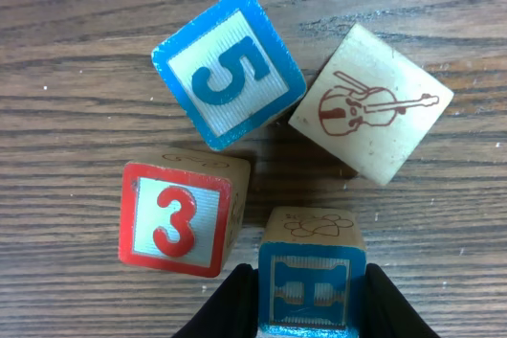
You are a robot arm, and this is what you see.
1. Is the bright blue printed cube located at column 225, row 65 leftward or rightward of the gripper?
left
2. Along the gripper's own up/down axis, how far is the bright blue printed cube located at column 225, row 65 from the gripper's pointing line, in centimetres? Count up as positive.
6.2
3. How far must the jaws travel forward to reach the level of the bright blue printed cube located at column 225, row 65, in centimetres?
0.9
